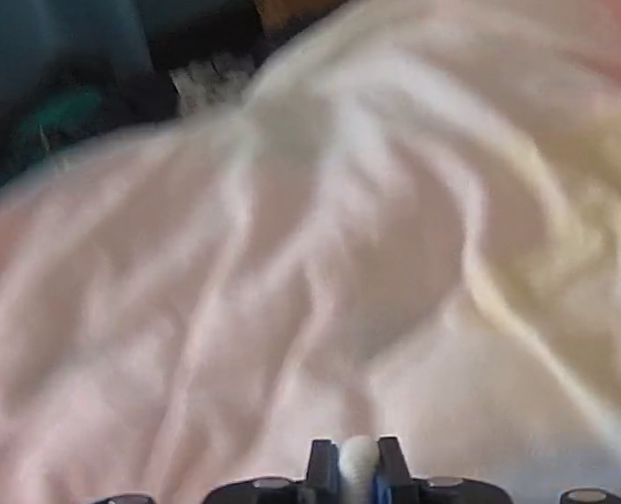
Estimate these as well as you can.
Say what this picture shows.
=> A blurry close view of wrinkled pale pink and cream fabric, with dark gripper parts at the bottom edge.
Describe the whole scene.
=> Creased, light-coloured cloth with pinkish and yellowish areas spreads across most of the image. Dark, blurry shapes, including a green patch, sit beyond it at the upper left. At the bottom, black gripper parts hold or surround a small whitish rounded tip.
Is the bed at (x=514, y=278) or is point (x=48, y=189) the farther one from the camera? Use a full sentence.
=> Checking the bed at (x=514, y=278) against point (x=48, y=189), the farther from the camera turns out to be point (x=48, y=189).
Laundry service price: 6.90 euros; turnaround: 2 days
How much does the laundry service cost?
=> The laundry service costs 6.90 euros.
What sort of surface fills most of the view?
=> Rumpled, pale fabric.
